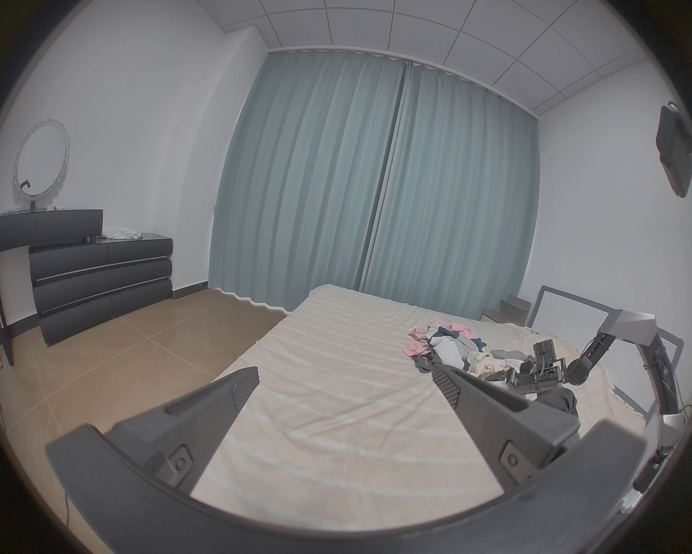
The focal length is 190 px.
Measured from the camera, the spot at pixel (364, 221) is 1.6 metres away.
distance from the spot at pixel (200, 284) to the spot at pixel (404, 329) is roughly 2.0 metres
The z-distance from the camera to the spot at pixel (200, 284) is 1.7 metres.
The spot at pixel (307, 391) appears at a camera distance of 0.4 metres.
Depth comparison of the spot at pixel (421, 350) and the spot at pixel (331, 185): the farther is the spot at pixel (331, 185).
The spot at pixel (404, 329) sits 0.9 metres from the camera.
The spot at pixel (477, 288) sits 1.6 metres from the camera.
